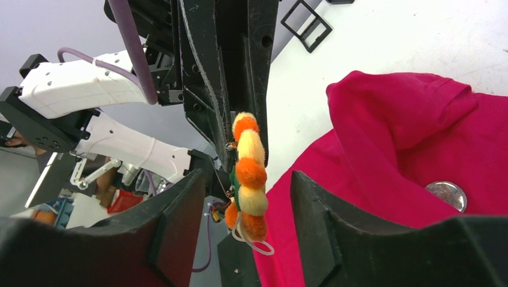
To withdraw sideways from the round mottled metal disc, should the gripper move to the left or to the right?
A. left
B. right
A.
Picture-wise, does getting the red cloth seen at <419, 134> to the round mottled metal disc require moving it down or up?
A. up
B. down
B.
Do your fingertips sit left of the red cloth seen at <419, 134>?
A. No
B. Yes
B.
